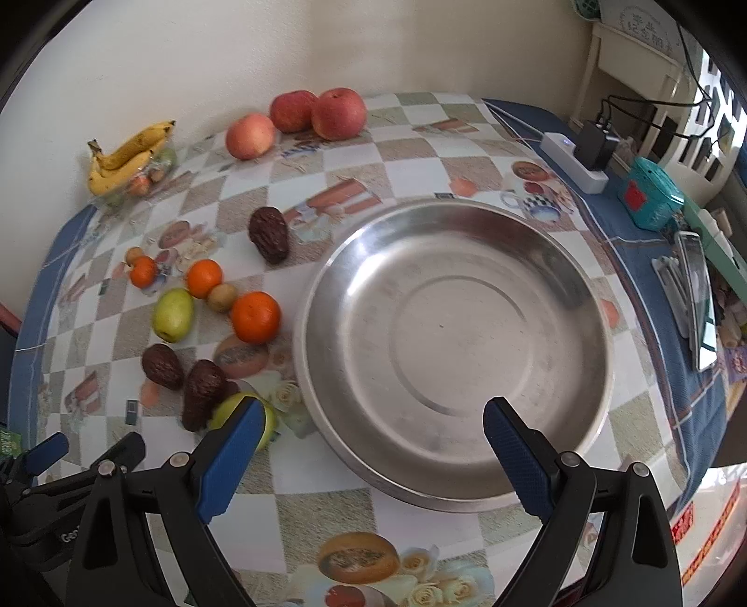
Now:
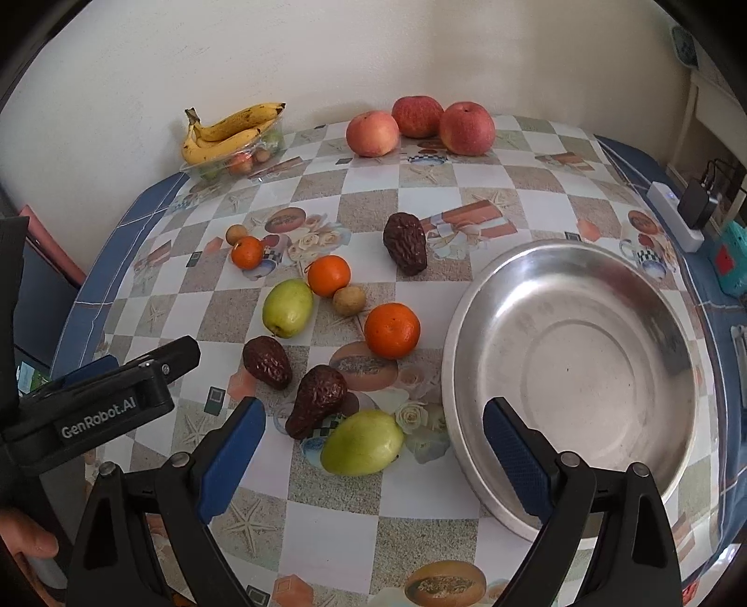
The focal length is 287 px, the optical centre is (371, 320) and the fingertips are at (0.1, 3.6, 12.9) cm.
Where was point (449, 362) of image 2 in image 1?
[299, 338]
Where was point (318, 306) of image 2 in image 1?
[200, 308]
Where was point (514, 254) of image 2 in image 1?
[366, 224]
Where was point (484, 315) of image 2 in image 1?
[341, 287]
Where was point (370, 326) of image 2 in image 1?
[235, 317]
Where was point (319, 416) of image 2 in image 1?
[203, 407]
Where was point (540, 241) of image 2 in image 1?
[399, 206]
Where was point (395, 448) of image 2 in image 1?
[269, 427]
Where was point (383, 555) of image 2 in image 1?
[288, 533]
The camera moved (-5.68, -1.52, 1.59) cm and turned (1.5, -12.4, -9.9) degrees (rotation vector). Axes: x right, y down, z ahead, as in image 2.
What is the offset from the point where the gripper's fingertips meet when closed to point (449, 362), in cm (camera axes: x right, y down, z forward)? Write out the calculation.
Match in image 1: (299, 338)
Lens distortion: small
Corrected for the turn = (299, 338) rotated by (-1.5, 12.4, 9.9) degrees = (360, 338)
Disparity in x = 360 - 449 = -89 px
Pixels from centre = 360 - 371 = -11 px
Depth = (focal length * move right - pixels from centre * move ahead) / disparity = (287 * (-5.68) - (-11) * 1.59) / (-89) = (-1630.16 - (-17.49)) / (-89) = -1612.67 / (-89) = 18.1 cm
Right of the camera = (x - centre x) * depth / focal length = (449 - 371) * 18.1 / 287 = 4.9 cm
Down from the camera = (y - centre y) * depth / focal length = (362 - 320) * 18.1 / 287 = 2.6 cm
Offset = (right, down, depth) - fingertips = (4.9, 2.6, 18.1) - (0.1, 3.6, 12.9) = (4.8, -1.0, 5.2) cm
If I closed now, would that point be between the fingertips? no
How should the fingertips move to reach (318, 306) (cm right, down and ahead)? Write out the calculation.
Match in image 1: (200, 308)
Lens distortion: too large to triangulate
Estimated depth ~ 25.3 cm
Right of the camera = (x - centre x) * depth / focal length = (318 - 371) * 25.3 / 287 = -4.7 cm
Down from the camera = (y - centre y) * depth / focal length = (306 - 320) * 25.3 / 287 = -1.2 cm
Offset = (right, down, depth) - fingertips = (-4.7, -1.2, 25.3) - (0.1, 3.6, 12.9) = (-4.8, -4.8, 12.4) cm
If I closed now, would that point be between the fingertips? no
